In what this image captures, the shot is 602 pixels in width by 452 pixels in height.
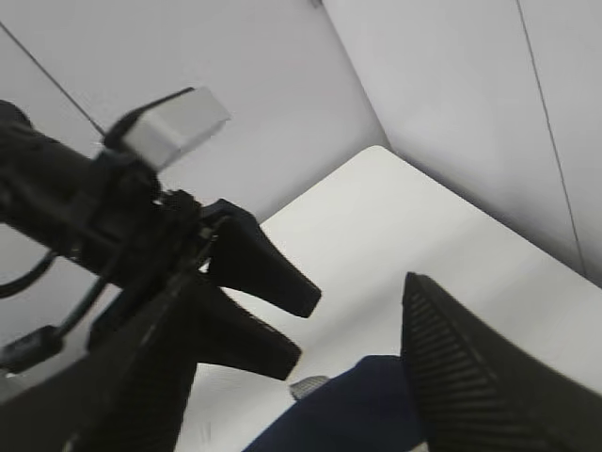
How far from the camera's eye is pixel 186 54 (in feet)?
2.312

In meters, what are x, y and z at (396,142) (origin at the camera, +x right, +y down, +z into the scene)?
(0.170, -0.121, 0.841)

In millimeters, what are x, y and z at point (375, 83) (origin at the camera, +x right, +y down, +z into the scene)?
(116, -201, 741)

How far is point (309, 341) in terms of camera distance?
23.18 inches

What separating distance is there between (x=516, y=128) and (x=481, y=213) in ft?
0.512

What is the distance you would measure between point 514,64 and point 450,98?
145 mm

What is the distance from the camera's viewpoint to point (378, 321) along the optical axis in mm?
556

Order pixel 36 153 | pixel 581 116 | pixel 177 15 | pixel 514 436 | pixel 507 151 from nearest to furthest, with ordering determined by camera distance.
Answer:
1. pixel 514 436
2. pixel 36 153
3. pixel 581 116
4. pixel 507 151
5. pixel 177 15

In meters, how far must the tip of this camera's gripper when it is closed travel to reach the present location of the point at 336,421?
0.132

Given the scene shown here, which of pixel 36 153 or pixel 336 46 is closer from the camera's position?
pixel 36 153

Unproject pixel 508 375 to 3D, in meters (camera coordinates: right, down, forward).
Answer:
(0.033, 0.027, 0.075)

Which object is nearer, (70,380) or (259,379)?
(70,380)

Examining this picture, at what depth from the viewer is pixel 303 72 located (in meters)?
0.768

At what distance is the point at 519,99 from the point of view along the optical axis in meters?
0.430

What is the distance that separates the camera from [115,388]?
0.071 meters

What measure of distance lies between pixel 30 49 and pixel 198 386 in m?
0.522

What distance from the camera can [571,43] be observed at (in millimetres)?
333

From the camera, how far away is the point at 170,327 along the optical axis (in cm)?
9.5

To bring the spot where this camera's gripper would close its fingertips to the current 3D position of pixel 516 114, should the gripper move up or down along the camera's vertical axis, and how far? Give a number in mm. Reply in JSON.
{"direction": "up", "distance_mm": 117}

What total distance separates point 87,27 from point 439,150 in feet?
1.747

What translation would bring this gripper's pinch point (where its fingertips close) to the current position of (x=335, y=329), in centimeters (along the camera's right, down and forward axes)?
(4.2, 12.6, 46.1)

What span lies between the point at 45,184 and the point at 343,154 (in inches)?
25.84

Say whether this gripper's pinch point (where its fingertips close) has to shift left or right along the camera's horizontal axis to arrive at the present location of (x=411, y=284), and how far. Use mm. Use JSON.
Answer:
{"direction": "right", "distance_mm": 27}

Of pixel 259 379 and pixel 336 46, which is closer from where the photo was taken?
pixel 259 379

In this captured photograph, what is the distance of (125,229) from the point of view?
247 millimetres

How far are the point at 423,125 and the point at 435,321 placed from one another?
614 mm

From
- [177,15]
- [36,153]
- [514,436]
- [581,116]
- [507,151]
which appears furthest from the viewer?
[177,15]
